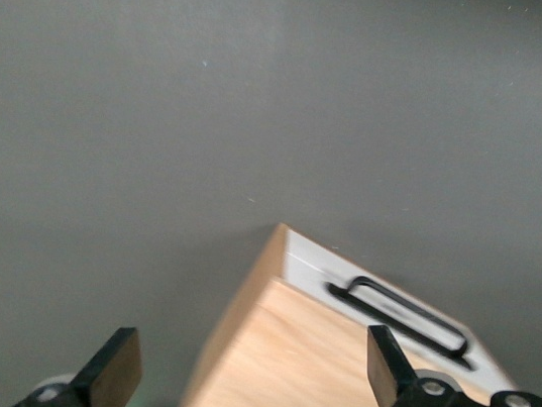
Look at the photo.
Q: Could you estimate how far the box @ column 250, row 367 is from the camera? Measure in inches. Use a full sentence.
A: The distance from the camera to the box @ column 250, row 367 is 16 in.
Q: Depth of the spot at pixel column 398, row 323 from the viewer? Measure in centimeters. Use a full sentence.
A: The estimated depth of the spot at pixel column 398, row 323 from the camera is 45 cm.
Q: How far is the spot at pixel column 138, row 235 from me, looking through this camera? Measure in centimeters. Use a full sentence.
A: The spot at pixel column 138, row 235 sits 61 cm from the camera.
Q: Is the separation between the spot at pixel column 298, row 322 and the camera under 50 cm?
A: Yes
